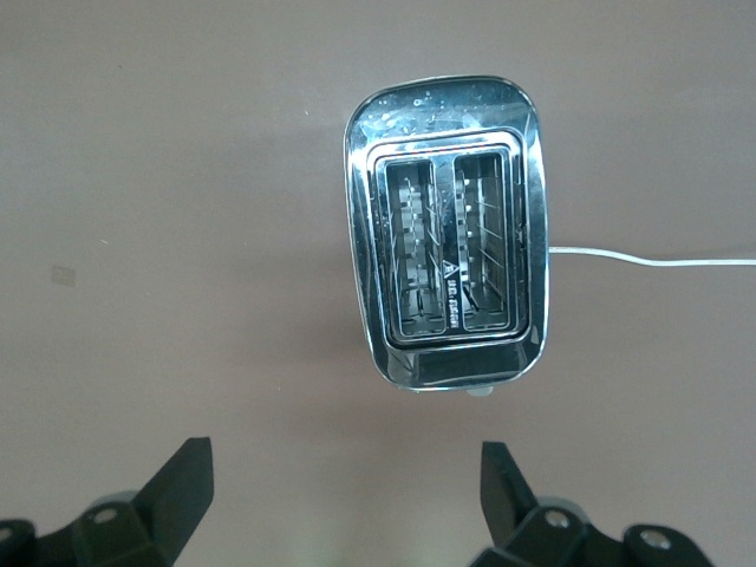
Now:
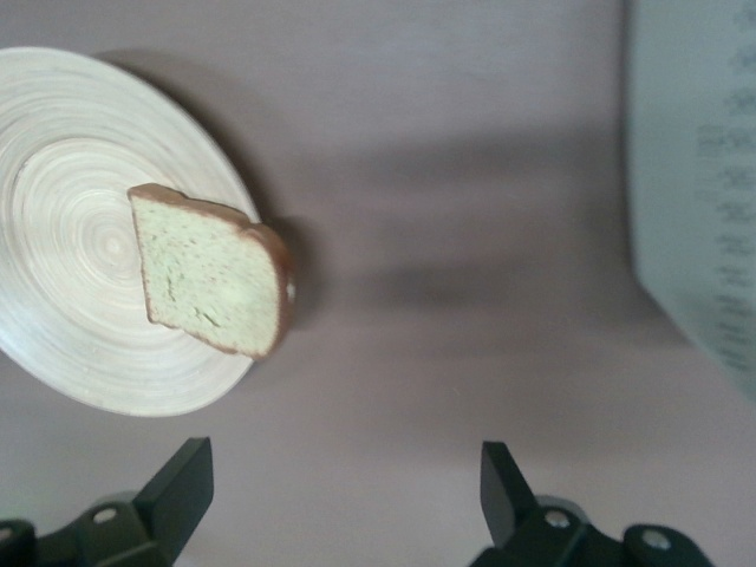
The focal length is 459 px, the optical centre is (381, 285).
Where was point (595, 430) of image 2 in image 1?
[368, 416]
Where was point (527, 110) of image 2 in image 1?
[315, 211]
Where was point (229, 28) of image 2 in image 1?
[144, 149]
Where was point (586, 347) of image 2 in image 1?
[357, 357]
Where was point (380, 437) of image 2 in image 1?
[226, 424]
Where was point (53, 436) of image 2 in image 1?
out of view
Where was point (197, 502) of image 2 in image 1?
on the gripper
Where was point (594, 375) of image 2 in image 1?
[364, 376]
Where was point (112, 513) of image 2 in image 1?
on the gripper
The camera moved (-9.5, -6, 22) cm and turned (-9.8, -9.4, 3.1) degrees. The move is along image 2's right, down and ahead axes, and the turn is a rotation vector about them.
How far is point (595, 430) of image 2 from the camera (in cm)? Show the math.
Match in image 1: (368, 416)
Lens distortion: small
With the camera's turn undone = (368, 416) rotated by (9.8, 9.4, -3.1) degrees = (448, 333)
Parallax in x = 448 − 595 = -147 px
Pixels from centre = 448 − 381 = 67 px
Depth = (focal length × move right − pixels from centre × move ahead) ÷ parallax = (459 × (-9.5) − 67 × 22) ÷ (-147) = (-4360.5 − 1474) ÷ (-147) = -5834.5 ÷ (-147) = 39.7 cm
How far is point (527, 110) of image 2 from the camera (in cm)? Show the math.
Match in image 1: (315, 211)
Lens distortion: small
With the camera's turn undone = (315, 211) rotated by (9.8, 9.4, -3.1) degrees = (384, 130)
Parallax in x = 384 − 527 = -143 px
Pixels from centre = 384 − 381 = 3 px
Depth = (focal length × move right − pixels from centre × move ahead) ÷ parallax = (459 × (-9.5) − 3 × 22) ÷ (-143) = (-4360.5 − 66) ÷ (-143) = -4426.5 ÷ (-143) = 31.0 cm
